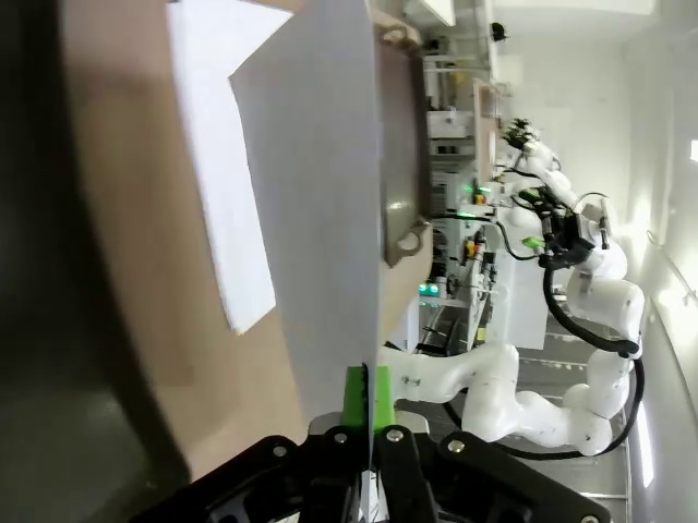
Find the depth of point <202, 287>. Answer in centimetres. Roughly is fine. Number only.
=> 31
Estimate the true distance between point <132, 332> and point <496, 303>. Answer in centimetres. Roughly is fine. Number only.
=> 253
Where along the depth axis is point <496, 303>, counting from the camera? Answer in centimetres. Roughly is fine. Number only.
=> 249
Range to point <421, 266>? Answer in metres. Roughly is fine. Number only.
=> 0.92
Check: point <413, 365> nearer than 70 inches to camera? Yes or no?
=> Yes.
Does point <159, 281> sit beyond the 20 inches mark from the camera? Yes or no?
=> No.
